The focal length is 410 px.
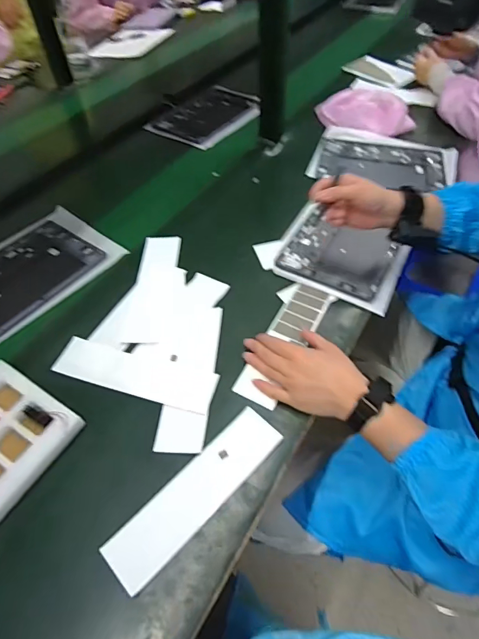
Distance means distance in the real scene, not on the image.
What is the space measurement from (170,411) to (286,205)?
1.429ft

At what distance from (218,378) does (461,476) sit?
0.29 metres

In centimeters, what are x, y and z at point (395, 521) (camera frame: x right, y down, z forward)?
(21.4, 27.5, 59.2)

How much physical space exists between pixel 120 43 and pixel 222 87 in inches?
20.07

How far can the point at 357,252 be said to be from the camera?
68.6 centimetres

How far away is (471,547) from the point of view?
1.378 feet

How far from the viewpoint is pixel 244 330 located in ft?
1.95

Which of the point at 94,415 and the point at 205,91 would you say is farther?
the point at 205,91

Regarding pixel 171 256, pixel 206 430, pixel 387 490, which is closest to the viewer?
pixel 206 430

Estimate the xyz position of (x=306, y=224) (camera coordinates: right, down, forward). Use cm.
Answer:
(11.8, -16.9, 72.4)

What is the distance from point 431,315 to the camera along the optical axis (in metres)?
0.78

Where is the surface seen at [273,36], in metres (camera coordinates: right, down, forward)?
(0.063, -0.525, 0.734)

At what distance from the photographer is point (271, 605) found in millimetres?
999

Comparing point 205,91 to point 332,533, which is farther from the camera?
point 205,91

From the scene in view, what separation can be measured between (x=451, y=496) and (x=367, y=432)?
97 mm

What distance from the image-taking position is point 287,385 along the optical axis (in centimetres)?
51.5

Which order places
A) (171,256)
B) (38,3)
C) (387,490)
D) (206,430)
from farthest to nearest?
1. (38,3)
2. (171,256)
3. (387,490)
4. (206,430)

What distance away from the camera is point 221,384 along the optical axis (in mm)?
543

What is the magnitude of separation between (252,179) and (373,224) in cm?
30.7

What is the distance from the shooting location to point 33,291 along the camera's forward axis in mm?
654

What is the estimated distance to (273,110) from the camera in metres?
0.84

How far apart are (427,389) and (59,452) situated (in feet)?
1.69
